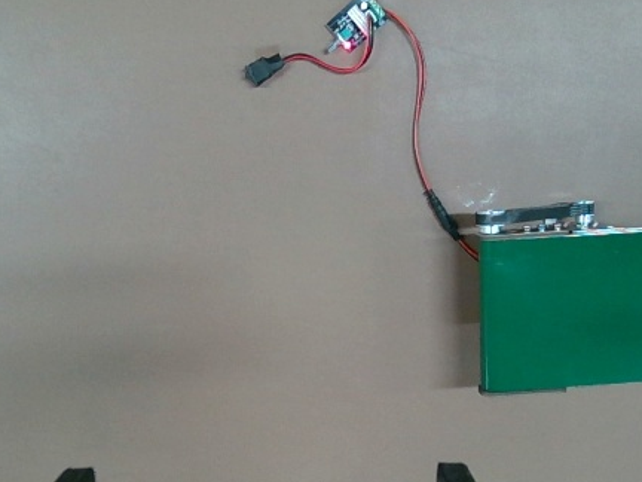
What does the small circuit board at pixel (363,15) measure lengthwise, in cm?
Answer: Roughly 6.2 centimeters
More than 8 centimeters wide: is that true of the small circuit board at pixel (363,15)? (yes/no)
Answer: No
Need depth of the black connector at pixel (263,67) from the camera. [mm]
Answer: Roughly 555 millimeters
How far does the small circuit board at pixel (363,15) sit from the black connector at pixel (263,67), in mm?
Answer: Roughly 107 millimeters
